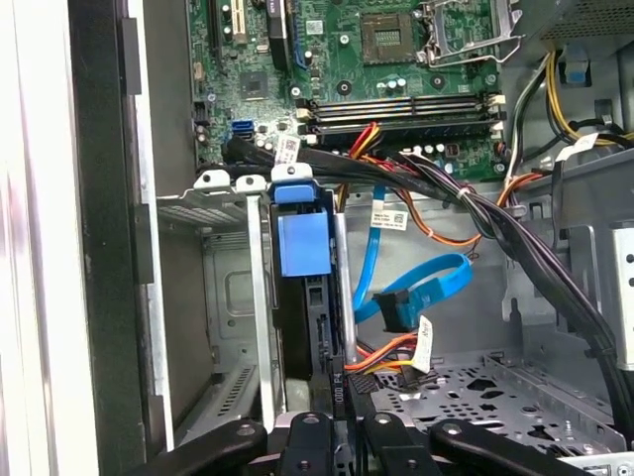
> how far away is the surface at (156, 326) from the camera in this shot
In inches, please. Leave out the unit.
6.2
> Is it the surface at (471, 152) or the surface at (118, 120) that's closer to the camera?
surface at (118, 120)
> Give the depth of the surface at (482, 170) relative to the camera. In inches, please. Leave out the unit.
12.3
> Given the surface at (324, 391) and the surface at (35, 408), return the one farther from the camera.
surface at (35, 408)
